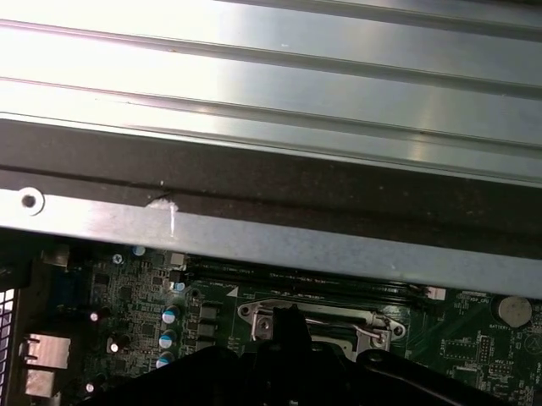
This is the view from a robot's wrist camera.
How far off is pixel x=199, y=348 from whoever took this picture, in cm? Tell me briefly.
Along the camera's viewing axis, pixel x=199, y=348 is 20.5 centimeters out.
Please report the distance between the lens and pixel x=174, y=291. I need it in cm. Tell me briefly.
Pixel x=174, y=291 lies at roughly 21.0 centimeters from the camera.
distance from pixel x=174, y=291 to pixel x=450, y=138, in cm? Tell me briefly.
The distance from pixel x=174, y=291 to pixel x=450, y=138 is 21.1 centimeters.
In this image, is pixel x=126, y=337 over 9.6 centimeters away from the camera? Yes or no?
yes
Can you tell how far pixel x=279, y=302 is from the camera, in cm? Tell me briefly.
Along the camera's viewing axis, pixel x=279, y=302 is 20.8 centimeters out.
